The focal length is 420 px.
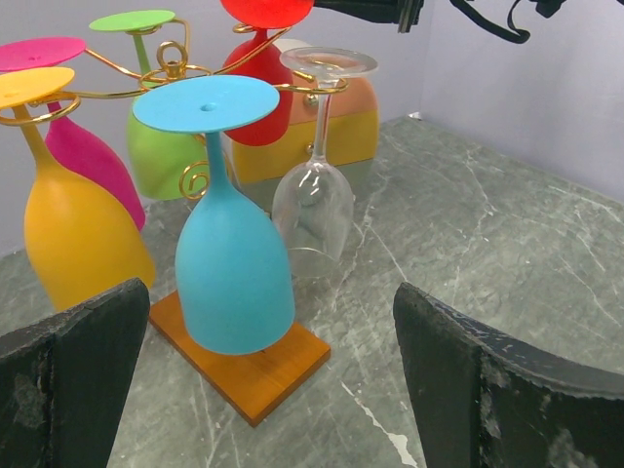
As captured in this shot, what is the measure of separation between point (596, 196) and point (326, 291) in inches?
20.67

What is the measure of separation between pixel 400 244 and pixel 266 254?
1.368 feet

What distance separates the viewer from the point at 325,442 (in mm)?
413

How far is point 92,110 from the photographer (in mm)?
631

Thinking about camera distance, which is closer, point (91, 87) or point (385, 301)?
point (385, 301)

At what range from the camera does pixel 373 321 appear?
1.757 ft

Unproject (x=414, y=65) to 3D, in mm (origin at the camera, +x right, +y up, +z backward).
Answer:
(239, 393, -997)

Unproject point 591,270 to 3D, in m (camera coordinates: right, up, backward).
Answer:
(0.389, -0.051, -0.606)

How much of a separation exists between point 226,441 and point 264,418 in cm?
4.4

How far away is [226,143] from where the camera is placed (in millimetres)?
606

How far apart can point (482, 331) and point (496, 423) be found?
25 millimetres

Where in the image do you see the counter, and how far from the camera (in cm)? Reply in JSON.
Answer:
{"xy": [508, 274], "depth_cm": 60.0}

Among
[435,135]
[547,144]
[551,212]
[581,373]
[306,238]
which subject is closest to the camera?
[581,373]

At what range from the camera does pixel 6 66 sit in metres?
0.28

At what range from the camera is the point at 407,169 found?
841 mm

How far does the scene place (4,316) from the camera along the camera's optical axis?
54.4cm

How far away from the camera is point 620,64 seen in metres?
0.71

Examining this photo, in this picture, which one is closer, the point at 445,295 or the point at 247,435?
the point at 247,435
